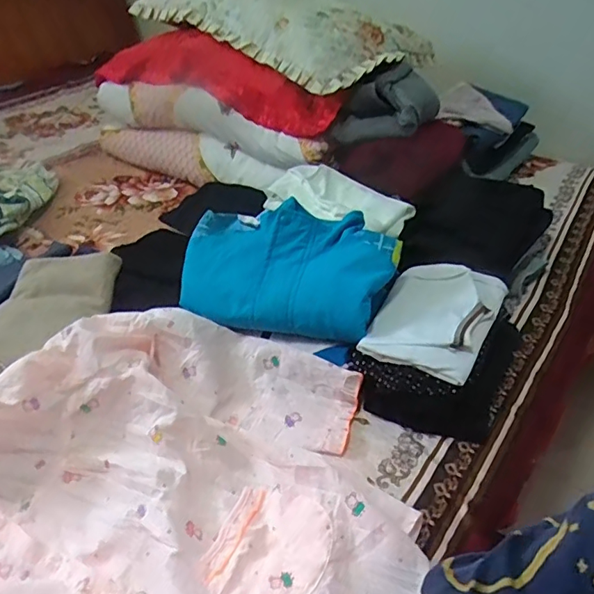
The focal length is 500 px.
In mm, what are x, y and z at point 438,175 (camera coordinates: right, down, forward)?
(278, -238, 989)

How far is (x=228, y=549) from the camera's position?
51.8 cm

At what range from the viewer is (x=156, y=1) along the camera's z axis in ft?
3.906

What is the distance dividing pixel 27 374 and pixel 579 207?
42.11 inches

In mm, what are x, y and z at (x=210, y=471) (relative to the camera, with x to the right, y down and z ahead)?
(-102, 205, 591)

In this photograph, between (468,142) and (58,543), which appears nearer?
(58,543)

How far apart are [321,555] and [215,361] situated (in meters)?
0.294

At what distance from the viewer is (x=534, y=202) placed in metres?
0.935

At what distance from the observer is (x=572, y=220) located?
1017 mm

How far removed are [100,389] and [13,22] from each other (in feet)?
6.118

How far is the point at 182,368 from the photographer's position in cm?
69.3

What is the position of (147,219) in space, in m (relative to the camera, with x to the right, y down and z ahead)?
(-0.334, -0.173, 1.121)

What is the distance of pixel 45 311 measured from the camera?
73.4 cm

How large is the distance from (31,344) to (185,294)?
0.218 m

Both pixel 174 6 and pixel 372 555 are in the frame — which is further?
pixel 174 6

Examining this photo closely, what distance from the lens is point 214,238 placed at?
77.5 cm

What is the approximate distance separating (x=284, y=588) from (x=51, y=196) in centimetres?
105.1

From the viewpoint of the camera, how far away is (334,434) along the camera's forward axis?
0.625m

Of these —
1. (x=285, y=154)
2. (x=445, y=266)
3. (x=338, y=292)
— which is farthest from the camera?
(x=285, y=154)

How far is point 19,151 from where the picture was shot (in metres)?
1.464

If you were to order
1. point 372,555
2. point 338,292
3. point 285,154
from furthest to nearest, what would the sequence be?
point 285,154 > point 338,292 > point 372,555

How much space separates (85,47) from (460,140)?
1638 millimetres
